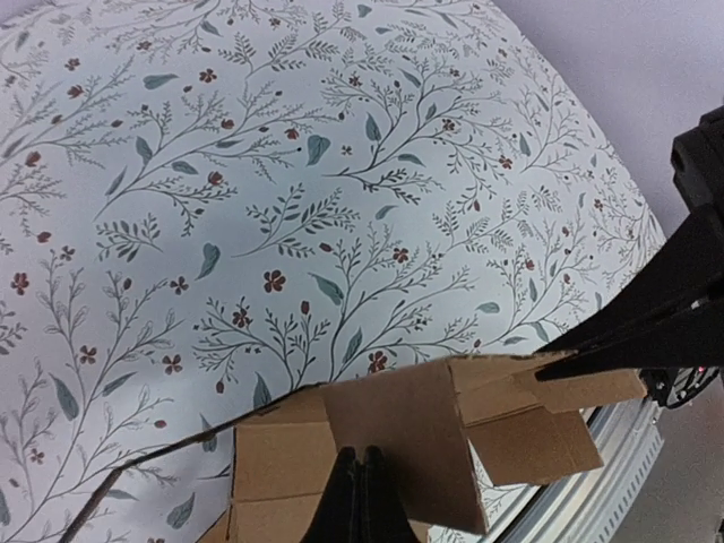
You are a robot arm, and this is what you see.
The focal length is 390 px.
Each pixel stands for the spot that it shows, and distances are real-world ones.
distance pixel (653, 165) to pixel (410, 24): 44.2 centimetres
farthest of pixel (334, 319) and pixel (626, 68): pixel (626, 68)
nearer the camera, pixel (120, 334) or pixel (454, 243): pixel (120, 334)
pixel (593, 29) distance from lens: 45.3 centimetres
